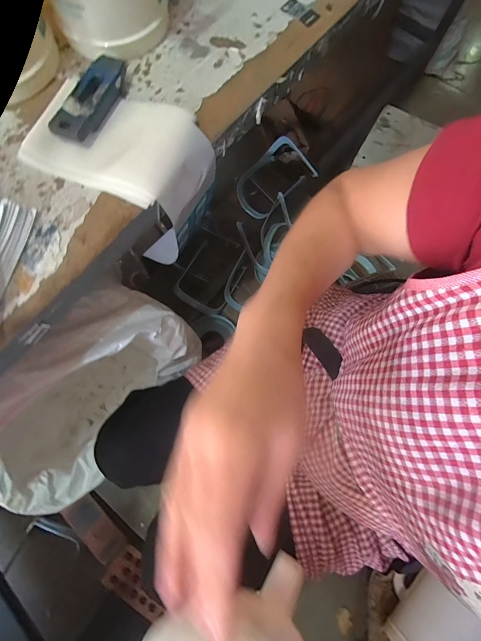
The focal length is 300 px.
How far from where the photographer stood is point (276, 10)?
457mm

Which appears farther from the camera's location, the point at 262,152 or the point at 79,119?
the point at 262,152

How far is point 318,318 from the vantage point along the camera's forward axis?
465 mm

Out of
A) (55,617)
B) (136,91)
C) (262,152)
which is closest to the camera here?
(136,91)

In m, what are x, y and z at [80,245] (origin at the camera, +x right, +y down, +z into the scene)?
(-0.187, -0.088, 0.353)

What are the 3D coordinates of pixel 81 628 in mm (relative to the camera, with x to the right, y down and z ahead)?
(-417, 807, 793)

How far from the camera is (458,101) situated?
138.5cm

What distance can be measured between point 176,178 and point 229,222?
2.064ft

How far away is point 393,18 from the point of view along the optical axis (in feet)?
3.792

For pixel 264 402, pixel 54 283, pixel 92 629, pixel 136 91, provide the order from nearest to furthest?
1. pixel 264 402
2. pixel 54 283
3. pixel 136 91
4. pixel 92 629

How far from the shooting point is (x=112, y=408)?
2.307ft

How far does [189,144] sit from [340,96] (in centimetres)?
113.8

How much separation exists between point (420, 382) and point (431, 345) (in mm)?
26

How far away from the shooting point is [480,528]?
0.173 m

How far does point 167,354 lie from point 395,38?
5.188 feet

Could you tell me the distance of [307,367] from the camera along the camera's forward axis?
1.447 feet

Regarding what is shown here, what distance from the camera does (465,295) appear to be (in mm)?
183

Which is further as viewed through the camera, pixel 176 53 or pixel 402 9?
pixel 402 9

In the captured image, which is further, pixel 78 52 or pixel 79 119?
pixel 78 52

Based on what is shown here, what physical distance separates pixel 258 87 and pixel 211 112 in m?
0.085

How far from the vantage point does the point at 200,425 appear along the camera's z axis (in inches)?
7.03

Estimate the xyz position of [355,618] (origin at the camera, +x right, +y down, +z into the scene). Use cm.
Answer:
(27.8, 72.5, 73.4)

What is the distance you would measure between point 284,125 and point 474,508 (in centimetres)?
135.5
